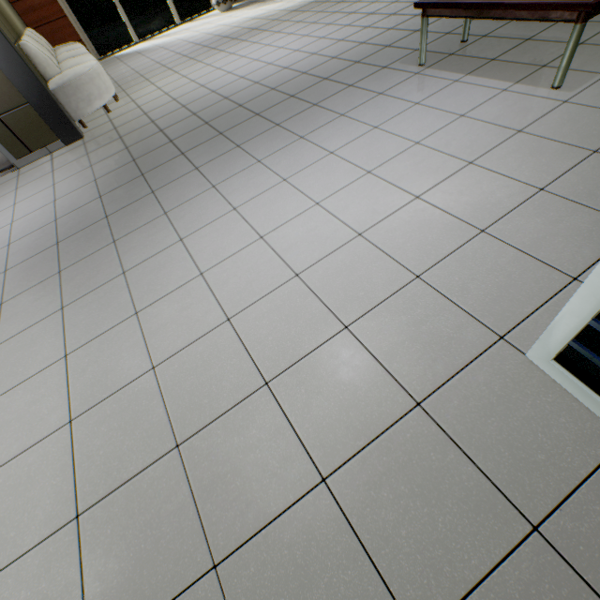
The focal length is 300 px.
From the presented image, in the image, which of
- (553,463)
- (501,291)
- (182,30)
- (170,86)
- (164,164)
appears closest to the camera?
(553,463)

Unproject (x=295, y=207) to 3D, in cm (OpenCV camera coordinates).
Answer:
(-3, -71, 231)

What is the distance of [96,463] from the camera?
1460 millimetres

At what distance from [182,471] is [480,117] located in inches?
126

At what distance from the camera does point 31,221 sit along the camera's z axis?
3268mm

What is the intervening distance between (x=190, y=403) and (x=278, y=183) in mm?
1885

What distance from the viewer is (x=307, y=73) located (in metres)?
4.00

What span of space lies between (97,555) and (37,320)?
1.75 meters

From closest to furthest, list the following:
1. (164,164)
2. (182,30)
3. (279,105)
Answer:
(164,164), (279,105), (182,30)

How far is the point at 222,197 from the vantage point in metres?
2.65

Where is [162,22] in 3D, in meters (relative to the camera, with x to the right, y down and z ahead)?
(-4.07, -8.20, 8.88)

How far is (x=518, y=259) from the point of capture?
62.4 inches

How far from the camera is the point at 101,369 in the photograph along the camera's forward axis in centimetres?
180

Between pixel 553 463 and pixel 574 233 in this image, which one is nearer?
pixel 553 463

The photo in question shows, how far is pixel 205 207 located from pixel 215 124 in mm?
1763

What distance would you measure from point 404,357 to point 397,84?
3135 mm

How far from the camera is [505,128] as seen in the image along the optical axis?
7.48ft

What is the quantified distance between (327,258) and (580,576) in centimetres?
163

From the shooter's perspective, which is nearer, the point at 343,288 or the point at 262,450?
the point at 262,450

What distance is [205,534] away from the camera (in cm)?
118

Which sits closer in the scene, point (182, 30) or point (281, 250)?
point (281, 250)

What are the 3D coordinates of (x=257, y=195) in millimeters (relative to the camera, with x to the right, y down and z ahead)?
(-360, -883, 2533)

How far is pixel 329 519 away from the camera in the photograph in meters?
1.12
